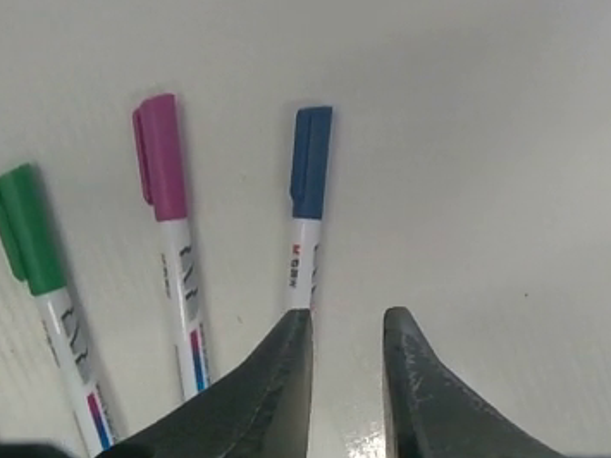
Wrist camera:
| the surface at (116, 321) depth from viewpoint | 23.3 centimetres |
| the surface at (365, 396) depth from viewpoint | 24.8 centimetres |
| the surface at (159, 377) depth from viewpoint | 23.5 centimetres |
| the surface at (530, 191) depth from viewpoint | 25.9 centimetres |
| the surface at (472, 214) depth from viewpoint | 25.5 centimetres |
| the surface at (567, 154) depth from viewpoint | 26.2 centimetres |
